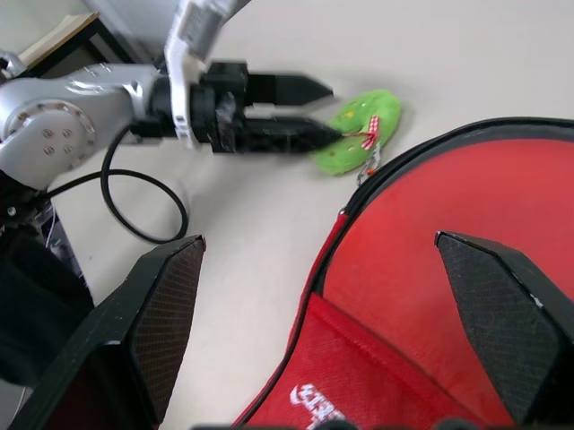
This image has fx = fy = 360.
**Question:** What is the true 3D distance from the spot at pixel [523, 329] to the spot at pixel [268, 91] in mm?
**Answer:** 267 millimeters

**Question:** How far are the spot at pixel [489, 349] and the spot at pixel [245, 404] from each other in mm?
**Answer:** 150 millimeters

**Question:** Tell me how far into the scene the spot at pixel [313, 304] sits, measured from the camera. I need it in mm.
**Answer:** 197 millimeters

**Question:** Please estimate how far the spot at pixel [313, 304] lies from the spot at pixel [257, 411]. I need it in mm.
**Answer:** 62 millimeters

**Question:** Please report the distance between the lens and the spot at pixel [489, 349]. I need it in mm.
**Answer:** 79 millimeters

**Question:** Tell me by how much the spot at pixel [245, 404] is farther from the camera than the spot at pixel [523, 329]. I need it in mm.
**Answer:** 123 millimeters

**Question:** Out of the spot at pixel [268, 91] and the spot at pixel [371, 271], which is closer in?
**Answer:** the spot at pixel [371, 271]

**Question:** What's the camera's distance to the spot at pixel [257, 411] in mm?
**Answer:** 179 millimeters

